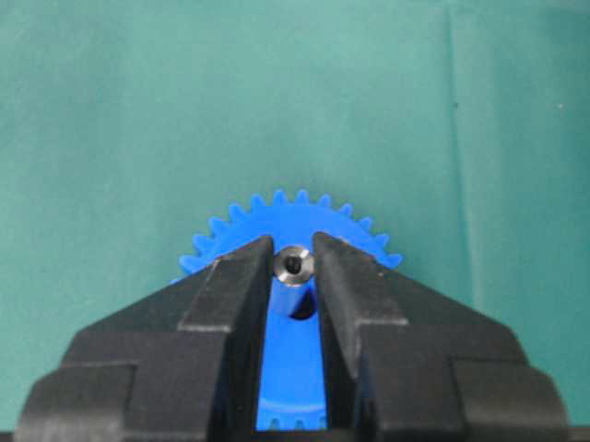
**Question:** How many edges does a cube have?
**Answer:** 12 edges

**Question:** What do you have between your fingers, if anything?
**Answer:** A small cylindrical piece with a dark spot in its end is between my fingers.

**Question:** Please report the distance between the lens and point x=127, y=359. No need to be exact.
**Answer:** I'd say 8cm.

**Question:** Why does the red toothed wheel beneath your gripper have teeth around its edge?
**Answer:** The toothed wheel beneath my gripper is blue, not red.

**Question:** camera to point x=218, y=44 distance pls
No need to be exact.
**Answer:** Approximately 27cm.

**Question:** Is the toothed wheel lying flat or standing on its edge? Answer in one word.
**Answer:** Flat

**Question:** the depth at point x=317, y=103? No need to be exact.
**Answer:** It's about 26cm away.

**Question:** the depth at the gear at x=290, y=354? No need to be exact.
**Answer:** Roughly 20cm.

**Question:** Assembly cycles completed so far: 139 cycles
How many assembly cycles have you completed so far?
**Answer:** 139 cycles

